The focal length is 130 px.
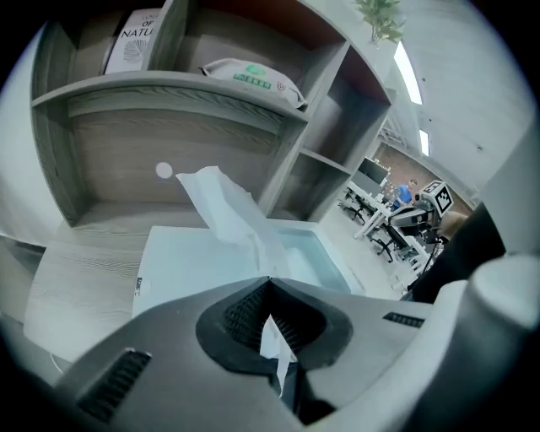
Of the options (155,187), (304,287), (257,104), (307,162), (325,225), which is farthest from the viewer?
(325,225)

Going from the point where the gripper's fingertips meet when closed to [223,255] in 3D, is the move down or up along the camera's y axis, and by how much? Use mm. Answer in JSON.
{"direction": "down", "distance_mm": 45}

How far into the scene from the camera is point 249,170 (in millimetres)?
393

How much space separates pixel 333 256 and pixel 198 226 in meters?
0.42

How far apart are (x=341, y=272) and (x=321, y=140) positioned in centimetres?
43.9

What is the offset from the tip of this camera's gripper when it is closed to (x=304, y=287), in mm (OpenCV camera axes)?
(19, 1, -21)

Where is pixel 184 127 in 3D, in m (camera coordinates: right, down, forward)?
(-0.210, -0.220, 0.245)

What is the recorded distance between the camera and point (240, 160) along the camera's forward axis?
36.2 centimetres

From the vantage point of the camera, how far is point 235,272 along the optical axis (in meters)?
0.28

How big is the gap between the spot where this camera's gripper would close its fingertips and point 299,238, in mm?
332

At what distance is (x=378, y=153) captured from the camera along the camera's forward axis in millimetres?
3647

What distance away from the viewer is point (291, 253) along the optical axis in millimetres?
388

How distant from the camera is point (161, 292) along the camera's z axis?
184 mm

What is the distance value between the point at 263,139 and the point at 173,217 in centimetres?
35.5

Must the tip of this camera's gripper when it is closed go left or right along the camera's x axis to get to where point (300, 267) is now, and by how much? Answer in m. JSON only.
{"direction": "right", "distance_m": 0.086}

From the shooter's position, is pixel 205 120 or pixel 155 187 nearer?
pixel 205 120

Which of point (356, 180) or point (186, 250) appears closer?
point (186, 250)

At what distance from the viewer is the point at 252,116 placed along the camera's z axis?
0.28 m

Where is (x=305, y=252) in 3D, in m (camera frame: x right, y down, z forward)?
(0.118, 0.120, 0.402)

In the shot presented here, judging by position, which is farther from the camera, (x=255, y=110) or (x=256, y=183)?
(x=256, y=183)

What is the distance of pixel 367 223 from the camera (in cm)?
193.6

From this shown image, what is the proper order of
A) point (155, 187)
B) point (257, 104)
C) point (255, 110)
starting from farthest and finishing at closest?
point (155, 187)
point (255, 110)
point (257, 104)

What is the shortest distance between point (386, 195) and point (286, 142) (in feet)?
8.26

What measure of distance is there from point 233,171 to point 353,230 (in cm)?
272.2

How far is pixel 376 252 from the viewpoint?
2055 mm

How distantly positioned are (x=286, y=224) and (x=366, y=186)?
2.39 metres

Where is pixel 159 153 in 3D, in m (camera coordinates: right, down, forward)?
(-0.293, -0.170, 0.260)
